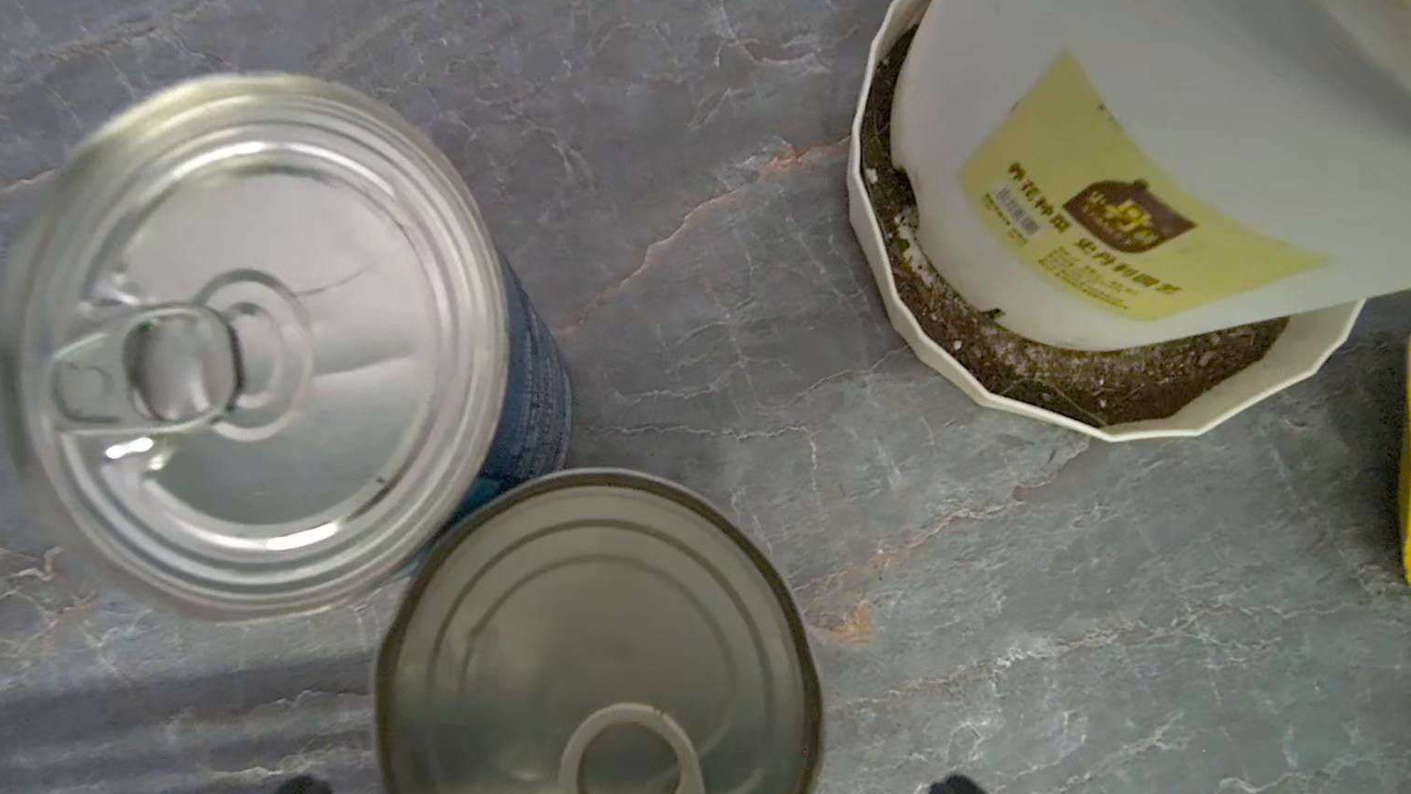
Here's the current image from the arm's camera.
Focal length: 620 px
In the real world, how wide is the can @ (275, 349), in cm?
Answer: 8.6
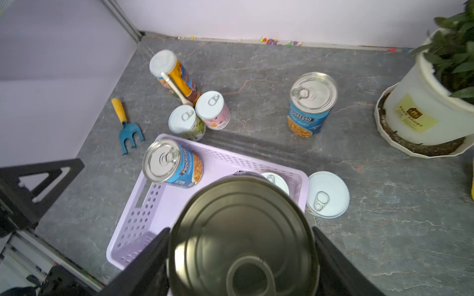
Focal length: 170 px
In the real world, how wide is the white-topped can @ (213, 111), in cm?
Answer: 7.0
